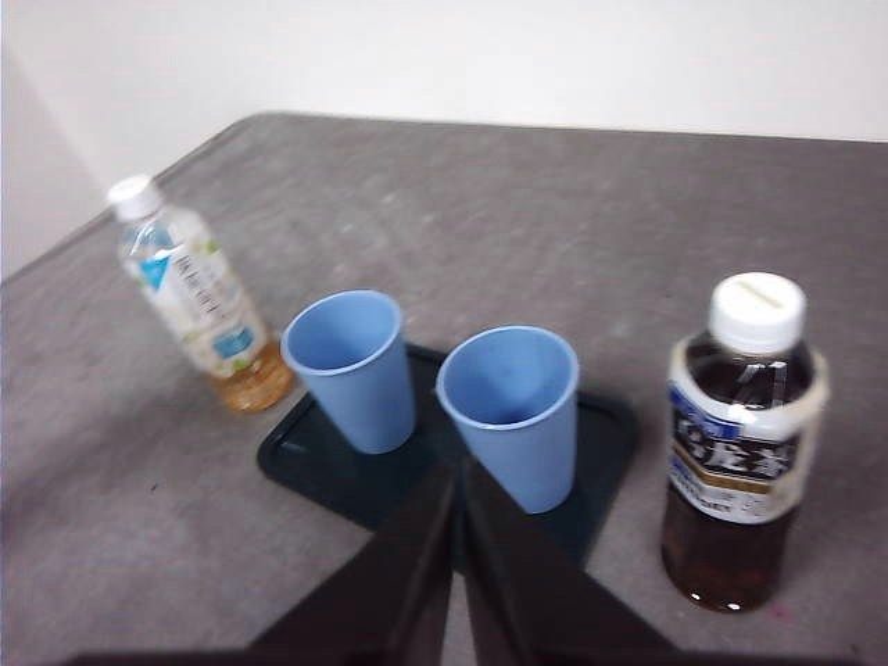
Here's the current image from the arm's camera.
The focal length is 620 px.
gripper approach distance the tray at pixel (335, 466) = 29.8 centimeters
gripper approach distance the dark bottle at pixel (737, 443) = 11.9 centimeters
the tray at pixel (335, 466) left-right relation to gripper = left
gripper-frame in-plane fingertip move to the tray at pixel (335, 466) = 9.1 centimeters to the left, 19.4 centimeters down
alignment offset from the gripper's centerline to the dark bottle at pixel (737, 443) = 11.5 centimeters to the right, 6.4 centimeters down
